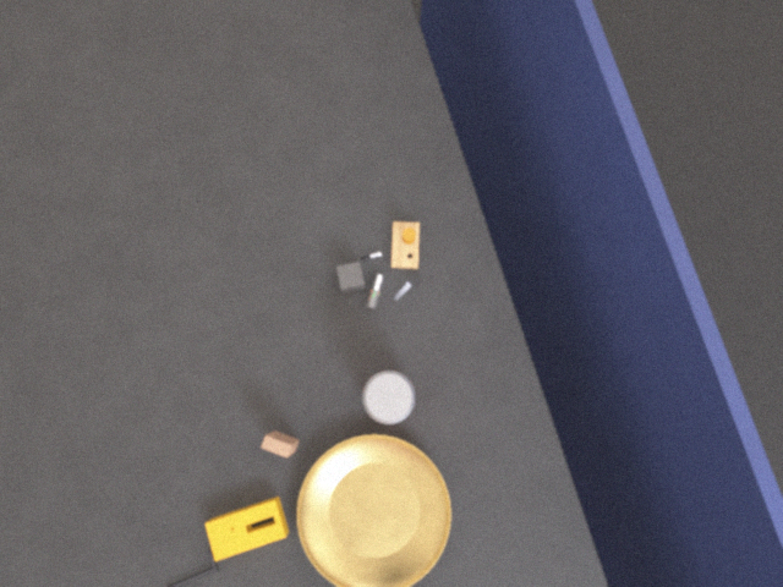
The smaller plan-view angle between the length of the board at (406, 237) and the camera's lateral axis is 88 deg.
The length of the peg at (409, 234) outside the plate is 1.0 inches.
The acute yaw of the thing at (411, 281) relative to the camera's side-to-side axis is 56 deg.
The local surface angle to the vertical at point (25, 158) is 90 deg.
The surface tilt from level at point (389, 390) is 0 deg.
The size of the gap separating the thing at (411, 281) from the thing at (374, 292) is 0.9 inches.
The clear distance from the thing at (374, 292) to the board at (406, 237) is 0.7 inches.
